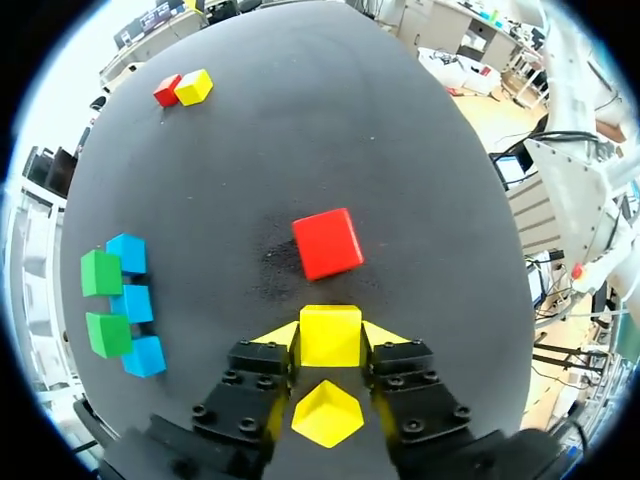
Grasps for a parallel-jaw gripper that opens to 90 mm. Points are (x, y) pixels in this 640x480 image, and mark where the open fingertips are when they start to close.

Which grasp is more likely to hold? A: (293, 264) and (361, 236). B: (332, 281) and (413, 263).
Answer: A

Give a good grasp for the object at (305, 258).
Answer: [[286, 262], [367, 237]]

